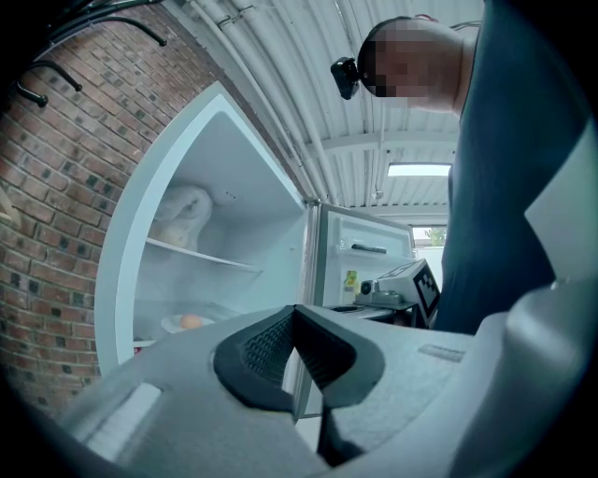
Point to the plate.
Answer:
[171,324]

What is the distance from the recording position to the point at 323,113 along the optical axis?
129.3cm

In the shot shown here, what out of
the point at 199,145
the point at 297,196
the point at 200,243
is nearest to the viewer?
the point at 199,145

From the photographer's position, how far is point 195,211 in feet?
1.15

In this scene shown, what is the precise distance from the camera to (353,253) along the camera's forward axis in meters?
0.44

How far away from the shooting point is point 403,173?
1.46 meters

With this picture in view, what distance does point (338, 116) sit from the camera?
4.281 ft

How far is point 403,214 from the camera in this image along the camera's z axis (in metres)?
2.71

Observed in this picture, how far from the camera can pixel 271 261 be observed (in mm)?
519

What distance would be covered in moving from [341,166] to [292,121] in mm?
1148

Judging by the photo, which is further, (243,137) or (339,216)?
(339,216)

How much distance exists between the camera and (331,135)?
157.1cm

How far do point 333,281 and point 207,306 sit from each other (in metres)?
0.56

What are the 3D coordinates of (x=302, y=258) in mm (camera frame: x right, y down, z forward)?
(13, 70, 482)

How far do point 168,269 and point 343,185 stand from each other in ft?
8.83

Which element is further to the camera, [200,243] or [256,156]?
[200,243]

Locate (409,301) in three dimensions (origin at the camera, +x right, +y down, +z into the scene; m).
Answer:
(0.121, 0.069, 0.123)

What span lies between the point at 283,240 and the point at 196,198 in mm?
321
